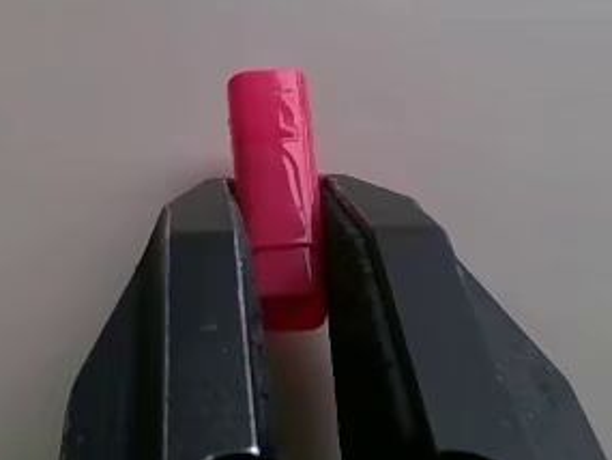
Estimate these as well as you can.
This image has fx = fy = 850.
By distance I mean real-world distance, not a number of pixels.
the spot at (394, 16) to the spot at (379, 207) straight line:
6.2 centimetres
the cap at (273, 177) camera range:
9.7 centimetres
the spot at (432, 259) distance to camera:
7.7 centimetres
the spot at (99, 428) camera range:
6.4 centimetres
